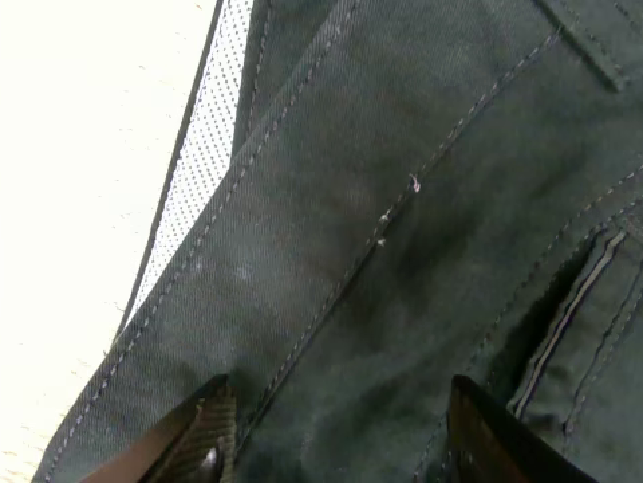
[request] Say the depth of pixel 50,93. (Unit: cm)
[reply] 11.1 centimeters
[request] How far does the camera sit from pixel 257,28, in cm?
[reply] 10.5 centimeters
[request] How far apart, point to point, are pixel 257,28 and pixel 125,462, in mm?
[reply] 93 millimeters
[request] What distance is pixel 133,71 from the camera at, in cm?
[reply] 11.0 centimeters
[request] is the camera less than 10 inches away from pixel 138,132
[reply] Yes
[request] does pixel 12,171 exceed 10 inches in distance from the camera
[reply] No
